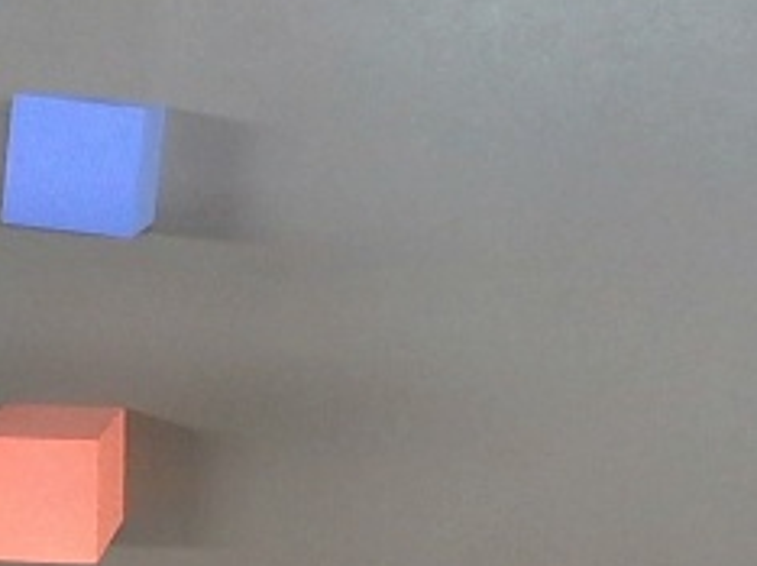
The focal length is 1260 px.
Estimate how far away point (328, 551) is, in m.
0.651
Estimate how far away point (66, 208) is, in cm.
56.7
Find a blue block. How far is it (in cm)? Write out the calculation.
Pixel: (82, 153)
Opposite edges: (77, 230), (89, 101)
Apparent span = sqrt((89 - 77)^2 + (230 - 101)^2) = 130 px
True span ≈ 5.9 cm
Depth = focal length * true span / apparent span = 1260 * 5.9 / 130 = 57.2 cm
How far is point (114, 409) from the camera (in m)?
0.639
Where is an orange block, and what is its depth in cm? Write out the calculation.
Pixel: (40, 460)
Opposite edges: (44, 560), (48, 404)
Apparent span = sqrt((48 - 44)^2 + (560 - 404)^2) = 156 px
True span ≈ 7.4 cm
Depth = focal length * true span / apparent span = 1260 * 7.4 / 156 = 59.8 cm
